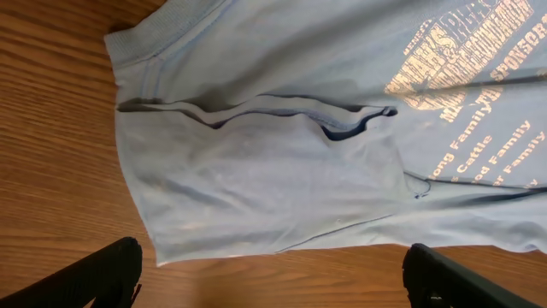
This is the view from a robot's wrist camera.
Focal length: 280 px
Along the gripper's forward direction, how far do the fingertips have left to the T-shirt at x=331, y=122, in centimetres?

11.4 centimetres

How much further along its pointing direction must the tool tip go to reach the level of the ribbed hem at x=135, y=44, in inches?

3.8 inches

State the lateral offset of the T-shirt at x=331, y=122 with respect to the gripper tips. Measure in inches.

right: 1.6 inches

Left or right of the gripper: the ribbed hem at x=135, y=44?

left

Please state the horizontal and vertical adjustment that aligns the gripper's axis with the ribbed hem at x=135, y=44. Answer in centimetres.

left: 7.8 centimetres, then up: 6.0 centimetres

